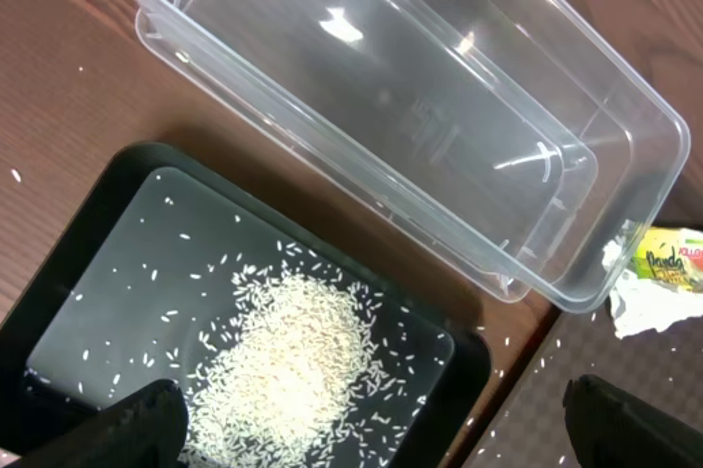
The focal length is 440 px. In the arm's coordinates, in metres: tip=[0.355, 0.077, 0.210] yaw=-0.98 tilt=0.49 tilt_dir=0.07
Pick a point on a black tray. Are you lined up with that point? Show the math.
Black tray: pixel (22, 403)
Going straight down, the gripper lands at: (289, 284)
Error right in the picture ≈ -0.158 m
Error up in the picture ≈ -0.069 m
Picture right, in the arm's axes = (cos(yaw), sin(yaw)) = (cos(-0.98), sin(-0.98)) = (0.557, -0.830)
Picture up, in the arm's axes = (-sin(yaw), cos(yaw)) = (0.830, 0.557)
Move = error right × picture right + error up × picture up = -0.158 × (0.557, -0.830) + (-0.069) × (0.830, 0.557) = (-0.145, 0.093) m
Target = tip + move = (0.355, 0.077) + (-0.145, 0.093) = (0.210, 0.170) m
Distance to move = √((-0.145)² + 0.093²) = 0.172 m
Lined up (within 0.02 m)? 0.172 ≥ 0.02, so no
